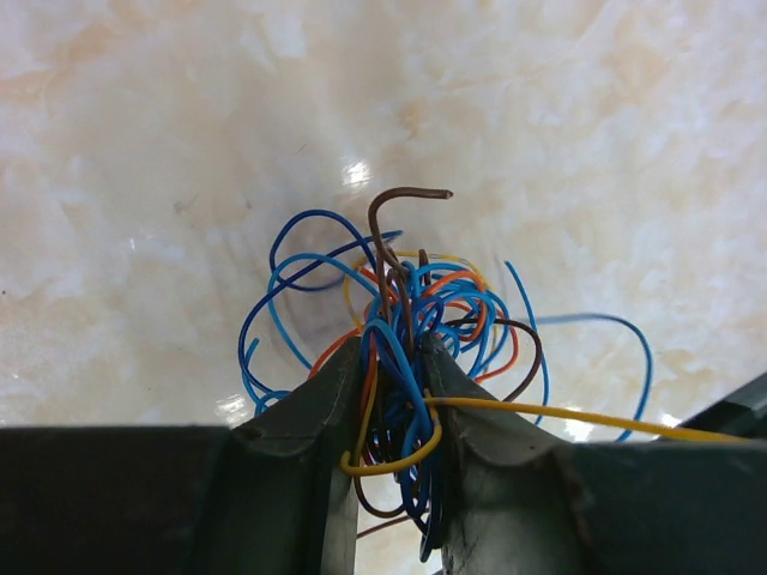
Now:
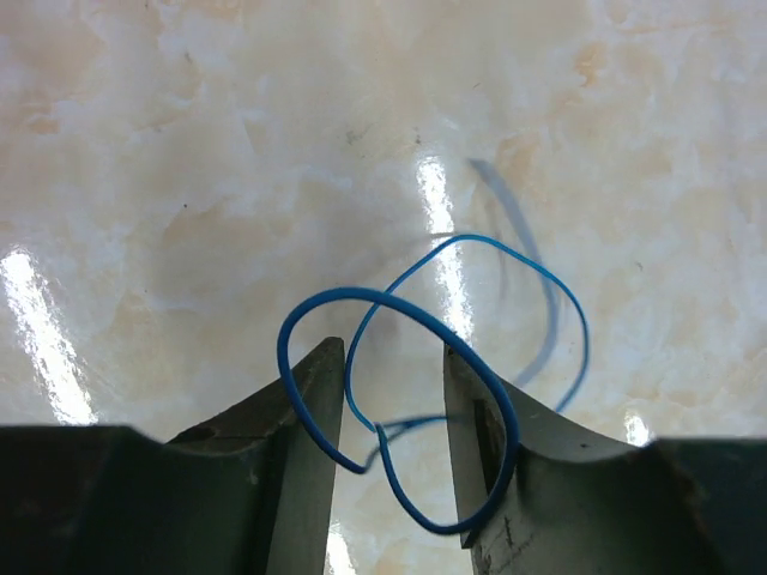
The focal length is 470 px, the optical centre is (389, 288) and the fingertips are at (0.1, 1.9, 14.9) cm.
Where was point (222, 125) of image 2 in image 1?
[35, 208]
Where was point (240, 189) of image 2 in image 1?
[64, 270]
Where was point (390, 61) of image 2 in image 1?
[210, 132]
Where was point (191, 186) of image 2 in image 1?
[8, 272]
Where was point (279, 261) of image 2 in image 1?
[116, 335]
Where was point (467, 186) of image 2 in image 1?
[304, 242]
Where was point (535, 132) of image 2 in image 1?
[367, 185]
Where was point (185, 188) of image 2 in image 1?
[2, 275]
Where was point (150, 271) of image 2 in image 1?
out of view
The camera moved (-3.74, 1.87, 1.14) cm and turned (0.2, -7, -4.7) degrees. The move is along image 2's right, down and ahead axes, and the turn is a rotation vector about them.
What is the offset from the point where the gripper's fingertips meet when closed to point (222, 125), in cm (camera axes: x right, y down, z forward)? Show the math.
In image 1: (35, 208)
Lens distortion: small
With the camera's turn undone = (35, 208) rotated by (-0.2, 7, 4.7) degrees = (125, 192)
Disparity in x = 125 - 222 = -97 px
Pixels from centre = 125 - 389 = -264 px
Depth = (focal length · move right - pixels from centre · move ahead) / disparity = (470 · (-3.74) - (-264) · 1.14) / (-97) = (-1757.8 - (-300.96)) / (-97) = -1456.84 / (-97) = 15.0 cm
Right of the camera = (x - centre x) · depth / focal length = (222 - 389) · 15.0 / 470 = -5.3 cm
Down from the camera = (y - centre y) · depth / focal length = (125 - 288) · 15.0 / 470 = -5.2 cm
From the fingertips = (right, down, depth) - fingertips = (-5.3, -5.2, 15.0) - (0.1, 1.9, 14.9) = (-5.4, -7.1, 0.1) cm
Between the fingers? no
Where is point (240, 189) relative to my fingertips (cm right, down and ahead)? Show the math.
In image 1: (64, 270)
Lens distortion: small
With the camera's turn undone = (64, 270) rotated by (-0.2, 7, 4.7) degrees = (145, 250)
Disparity in x = 145 - 240 = -95 px
Pixels from centre = 145 - 389 = -244 px
Depth = (focal length · move right - pixels from centre · move ahead) / disparity = (470 · (-3.74) - (-244) · 1.14) / (-95) = (-1757.8 - (-278.16)) / (-95) = -1479.64 / (-95) = 15.6 cm
Right of the camera = (x - centre x) · depth / focal length = (240 - 389) · 15.6 / 470 = -4.9 cm
Down from the camera = (y - centre y) · depth / focal length = (189 - 288) · 15.6 / 470 = -3.3 cm
From the fingertips = (right, down, depth) - fingertips = (-4.9, -3.3, 15.6) - (0.1, 1.9, 14.9) = (-5.0, -5.2, 0.7) cm
Between the fingers? no
